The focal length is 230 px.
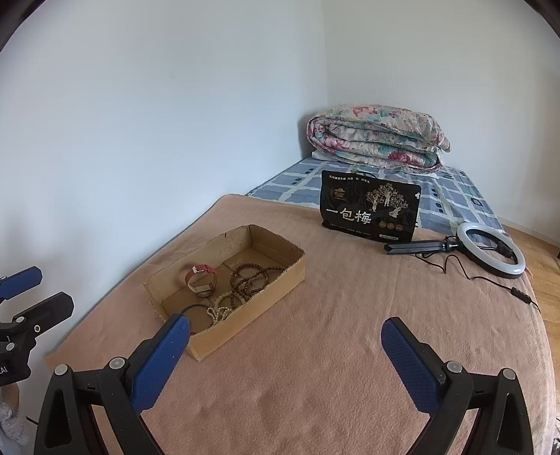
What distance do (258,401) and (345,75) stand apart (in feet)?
5.673

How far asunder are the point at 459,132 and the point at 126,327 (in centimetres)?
188.0

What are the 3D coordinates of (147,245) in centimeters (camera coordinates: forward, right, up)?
(52.4, -34.0, -4.0)

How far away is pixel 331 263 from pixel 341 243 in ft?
0.253

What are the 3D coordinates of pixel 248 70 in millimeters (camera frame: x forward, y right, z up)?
(700, -115, 576)

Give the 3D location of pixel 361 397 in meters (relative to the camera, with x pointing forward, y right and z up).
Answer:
(0.226, 0.107, -0.218)

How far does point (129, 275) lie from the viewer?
45.8 cm

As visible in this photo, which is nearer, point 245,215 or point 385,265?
point 385,265

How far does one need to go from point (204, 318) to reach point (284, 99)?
97.7cm

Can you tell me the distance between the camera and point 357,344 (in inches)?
11.82

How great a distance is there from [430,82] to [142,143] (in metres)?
1.624

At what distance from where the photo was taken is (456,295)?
1.142 ft

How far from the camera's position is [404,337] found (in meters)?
0.081

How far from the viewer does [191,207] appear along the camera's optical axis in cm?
64.4

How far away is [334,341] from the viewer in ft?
1.014

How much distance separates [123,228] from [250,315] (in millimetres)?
370

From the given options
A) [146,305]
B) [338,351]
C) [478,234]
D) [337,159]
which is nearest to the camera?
[338,351]

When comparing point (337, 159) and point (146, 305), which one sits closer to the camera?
point (146, 305)

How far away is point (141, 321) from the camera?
352 millimetres

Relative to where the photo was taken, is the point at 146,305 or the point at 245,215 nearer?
the point at 146,305

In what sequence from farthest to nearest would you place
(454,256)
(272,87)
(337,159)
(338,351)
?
(337,159) → (272,87) → (454,256) → (338,351)

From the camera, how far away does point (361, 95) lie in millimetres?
1323

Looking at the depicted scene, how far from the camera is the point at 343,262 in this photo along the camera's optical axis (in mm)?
469
